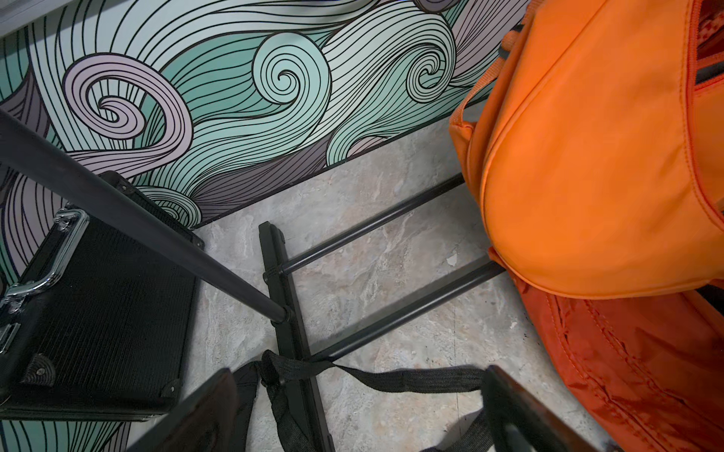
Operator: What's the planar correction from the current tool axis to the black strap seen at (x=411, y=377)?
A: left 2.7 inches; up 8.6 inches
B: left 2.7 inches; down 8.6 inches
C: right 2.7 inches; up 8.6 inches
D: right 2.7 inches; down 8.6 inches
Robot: D: right 2.7 inches; down 8.6 inches
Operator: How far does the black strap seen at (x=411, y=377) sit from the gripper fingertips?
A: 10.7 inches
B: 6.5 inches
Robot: A: 10.7 inches
